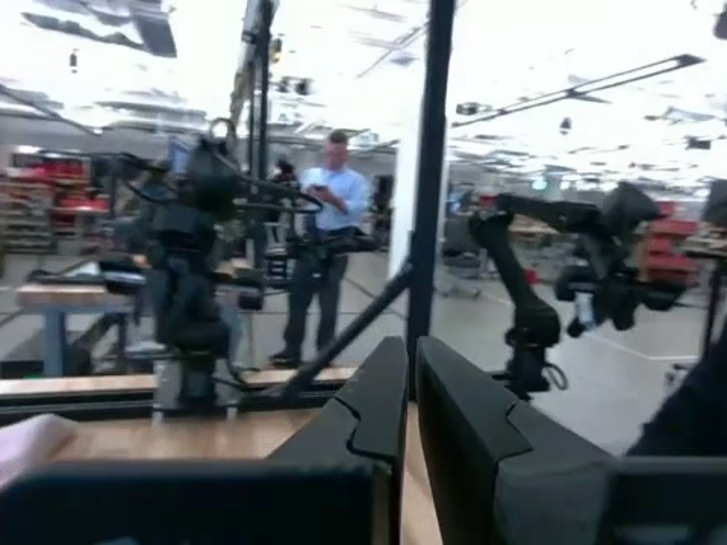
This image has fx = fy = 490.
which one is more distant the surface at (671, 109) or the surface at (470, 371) the surface at (671, 109)
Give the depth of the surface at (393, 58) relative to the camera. ~16.2 ft
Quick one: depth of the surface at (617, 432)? ~8.9 ft
